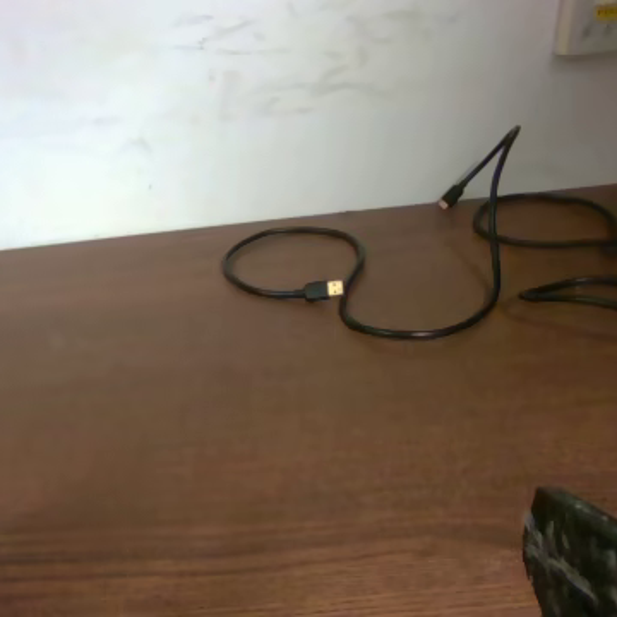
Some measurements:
From the look of it, the small connector near (x=319, y=290) is 47 cm from the camera.
The left/right gap between the gripper fingers and the small connector near (x=319, y=290) measures 5 cm right.
